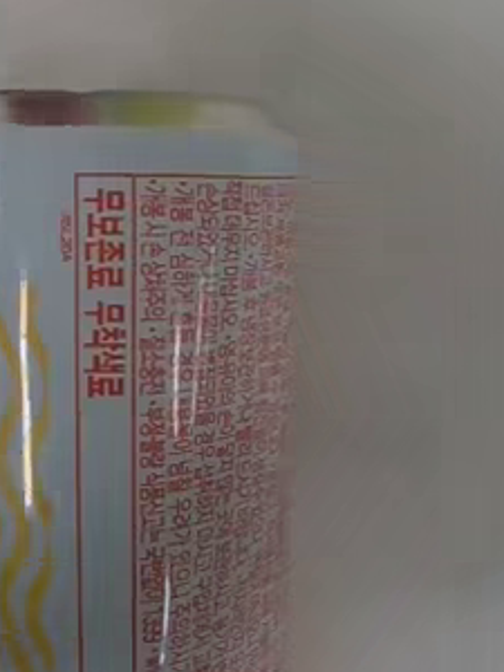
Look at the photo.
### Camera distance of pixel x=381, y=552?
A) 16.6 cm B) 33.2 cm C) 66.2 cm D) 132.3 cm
A) 16.6 cm

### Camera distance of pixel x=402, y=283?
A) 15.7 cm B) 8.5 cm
A) 15.7 cm

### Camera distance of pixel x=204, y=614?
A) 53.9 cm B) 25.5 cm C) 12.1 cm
C) 12.1 cm

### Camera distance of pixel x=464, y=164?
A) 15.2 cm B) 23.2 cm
A) 15.2 cm

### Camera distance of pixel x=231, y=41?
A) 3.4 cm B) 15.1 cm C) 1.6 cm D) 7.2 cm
B) 15.1 cm

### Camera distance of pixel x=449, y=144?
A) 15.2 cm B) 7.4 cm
A) 15.2 cm

